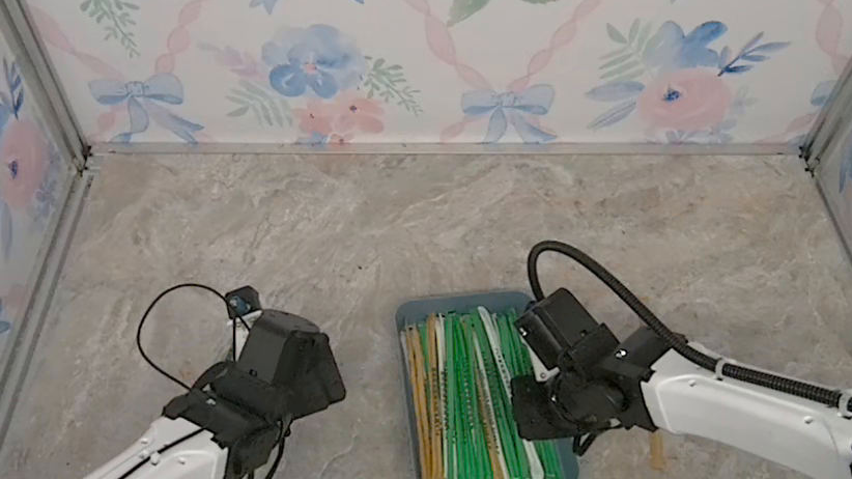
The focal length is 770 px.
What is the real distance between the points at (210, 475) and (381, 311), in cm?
46.9
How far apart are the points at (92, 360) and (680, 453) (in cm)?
74.2
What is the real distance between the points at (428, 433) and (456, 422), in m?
0.04
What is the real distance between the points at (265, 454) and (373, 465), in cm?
27.5
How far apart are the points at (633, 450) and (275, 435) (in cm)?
47.1
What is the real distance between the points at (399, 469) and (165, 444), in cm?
39.7
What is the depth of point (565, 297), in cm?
73.1
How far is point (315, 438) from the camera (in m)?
0.94
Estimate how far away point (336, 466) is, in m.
0.91
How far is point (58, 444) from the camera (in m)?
0.93
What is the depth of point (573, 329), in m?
0.72
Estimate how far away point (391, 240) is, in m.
1.13
